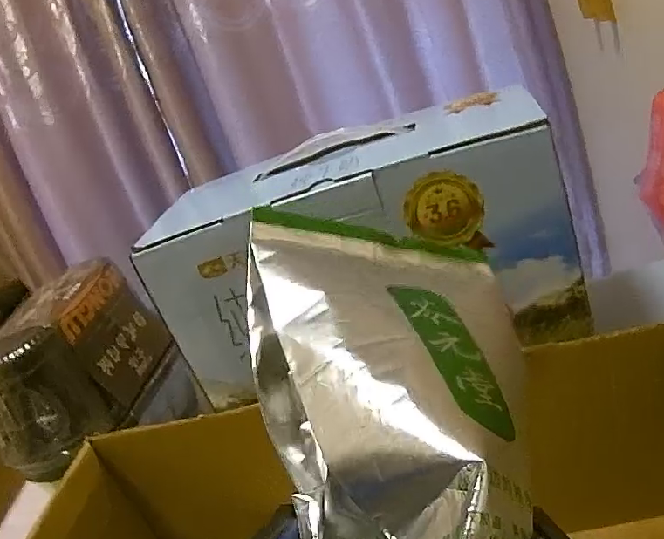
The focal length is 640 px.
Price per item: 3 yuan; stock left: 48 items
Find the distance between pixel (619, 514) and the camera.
roughly 30.7 centimetres
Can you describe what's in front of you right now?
I see a shiny foil bag with Chinese writing standing up in an open cardboard box. Behind it is a pale blue carton with a carry handle, and a jar and a brown box sit off to the left. A purplish curtain hangs across the background.
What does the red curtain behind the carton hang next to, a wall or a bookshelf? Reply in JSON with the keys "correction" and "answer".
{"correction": "The curtain is pale purple, not red.", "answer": "a wall"}
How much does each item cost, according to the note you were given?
3 yuan
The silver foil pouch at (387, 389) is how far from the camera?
roughly 11.9 centimetres
